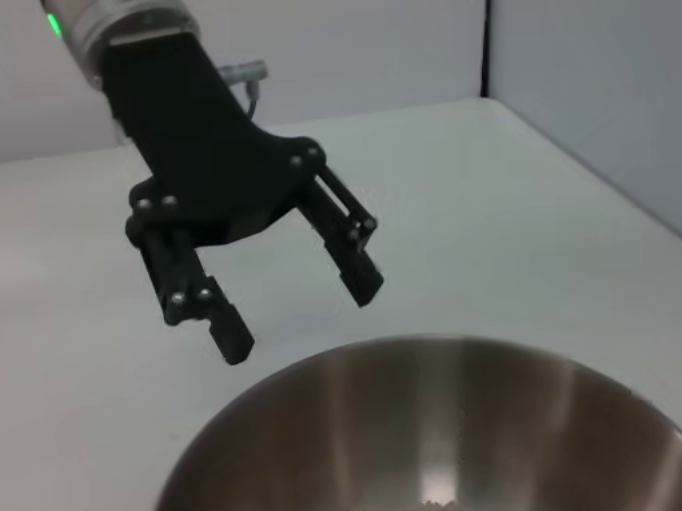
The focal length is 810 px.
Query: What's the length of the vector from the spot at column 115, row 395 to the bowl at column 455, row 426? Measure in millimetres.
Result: 222
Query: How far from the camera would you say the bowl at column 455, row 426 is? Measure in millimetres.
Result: 410
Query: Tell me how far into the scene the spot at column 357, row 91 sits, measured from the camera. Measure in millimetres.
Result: 895
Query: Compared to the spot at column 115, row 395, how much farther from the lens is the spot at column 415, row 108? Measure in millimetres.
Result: 399
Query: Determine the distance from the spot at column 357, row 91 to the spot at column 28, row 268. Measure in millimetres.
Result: 409
